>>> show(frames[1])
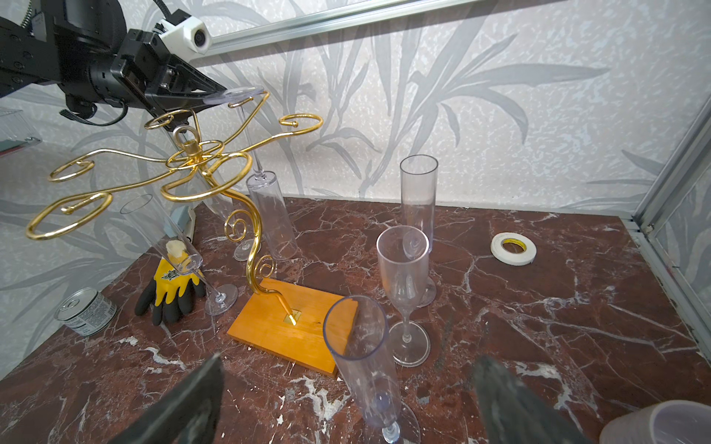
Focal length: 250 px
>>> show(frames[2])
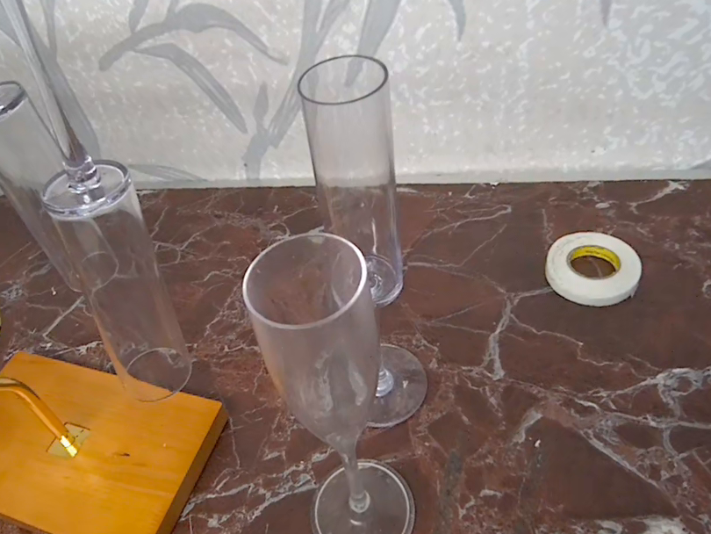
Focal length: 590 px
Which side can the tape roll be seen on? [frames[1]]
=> Right
